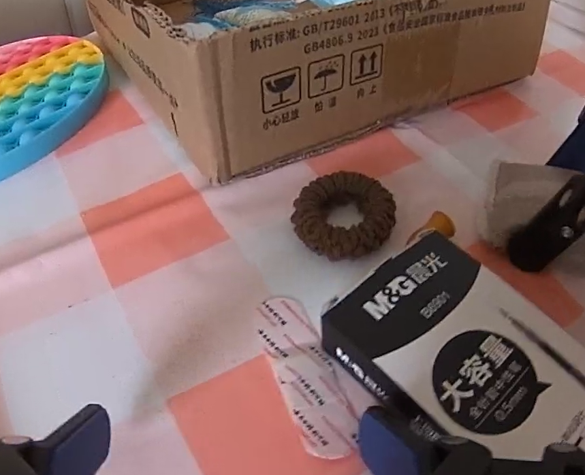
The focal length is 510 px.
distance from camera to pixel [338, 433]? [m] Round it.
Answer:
0.16 m
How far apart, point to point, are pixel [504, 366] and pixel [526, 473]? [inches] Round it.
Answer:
3 in
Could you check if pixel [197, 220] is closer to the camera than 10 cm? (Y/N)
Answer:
N
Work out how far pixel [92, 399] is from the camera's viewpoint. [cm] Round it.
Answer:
16 cm
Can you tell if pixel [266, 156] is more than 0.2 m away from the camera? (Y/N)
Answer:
Y
